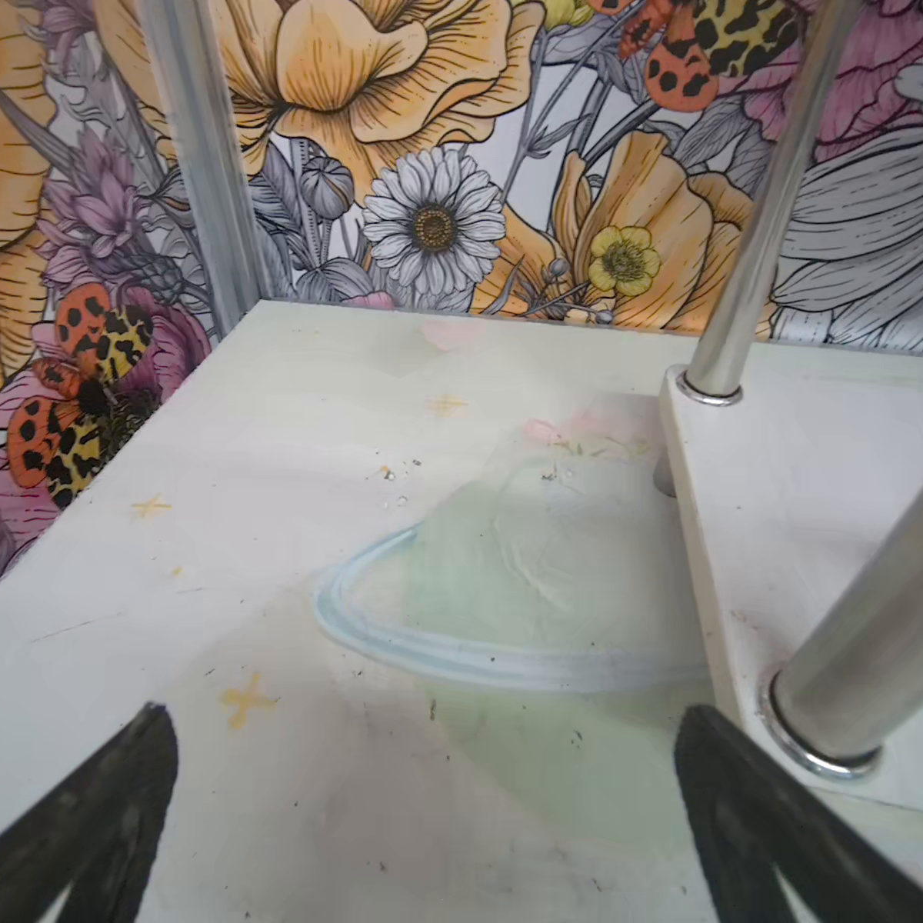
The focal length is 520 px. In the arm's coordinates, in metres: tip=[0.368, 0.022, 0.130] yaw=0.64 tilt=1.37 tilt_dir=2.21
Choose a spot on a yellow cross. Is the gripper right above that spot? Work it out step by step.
Yellow cross: pixel (246, 697)
Going straight down, the gripper lands at: (433, 921)
Error right in the picture ~ -0.079 m
Error up in the picture ~ 0.070 m
Picture right, in the arm's axes = (cos(yaw), sin(yaw)) = (cos(0.64), sin(0.64)) = (0.802, 0.597)
Picture up, in the arm's axes = (-sin(yaw), cos(yaw)) = (-0.597, 0.802)
Move = error right * picture right + error up * picture up = -0.079 * (0.802, 0.597) + 0.070 * (-0.597, 0.802) = (-0.105, 0.009) m
Goal = tip + move = (0.368, 0.022) + (-0.105, 0.009) = (0.263, 0.031) m
Length of the move = sqrt((-0.105)**2 + 0.009**2) = 0.105 m
Lined up (within 0.02 m)? 0.105 >= 0.02, so no
